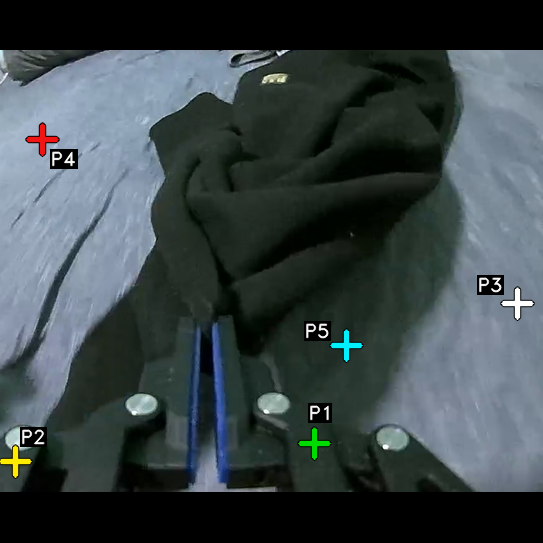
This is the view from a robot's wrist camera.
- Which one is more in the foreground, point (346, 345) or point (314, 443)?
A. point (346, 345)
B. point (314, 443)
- B.
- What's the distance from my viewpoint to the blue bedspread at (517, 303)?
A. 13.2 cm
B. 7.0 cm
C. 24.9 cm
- C.
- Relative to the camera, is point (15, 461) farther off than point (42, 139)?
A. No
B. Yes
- A.
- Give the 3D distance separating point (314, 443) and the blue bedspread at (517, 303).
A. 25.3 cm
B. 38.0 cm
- A.
